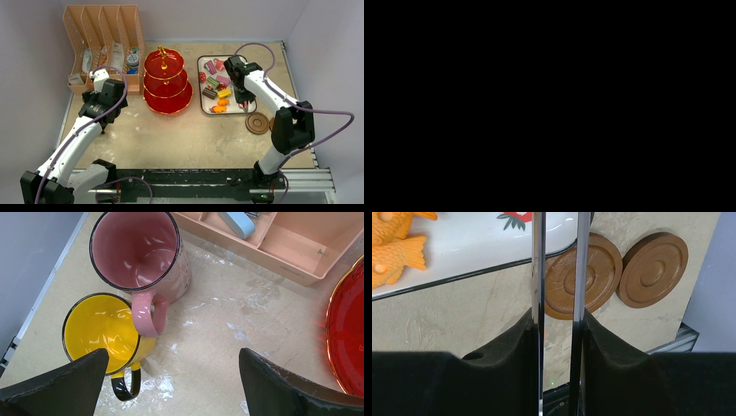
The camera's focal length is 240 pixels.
required lateral move for the tray located at [471, 218]:
left
